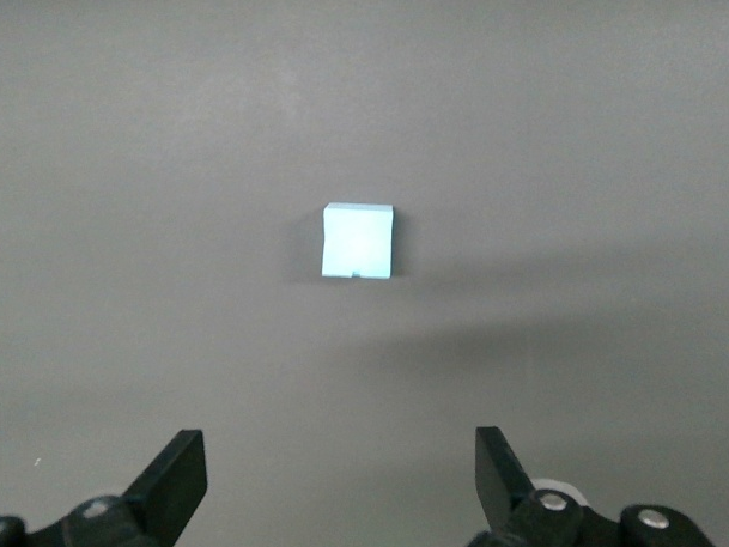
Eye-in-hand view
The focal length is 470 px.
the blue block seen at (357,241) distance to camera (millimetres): 397
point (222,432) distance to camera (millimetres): 510
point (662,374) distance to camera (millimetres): 482
